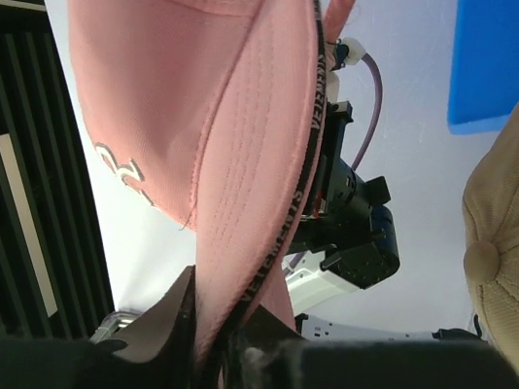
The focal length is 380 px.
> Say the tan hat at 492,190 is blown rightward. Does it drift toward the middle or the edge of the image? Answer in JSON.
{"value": "the edge"}
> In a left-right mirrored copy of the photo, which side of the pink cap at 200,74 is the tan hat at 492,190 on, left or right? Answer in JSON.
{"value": "left"}
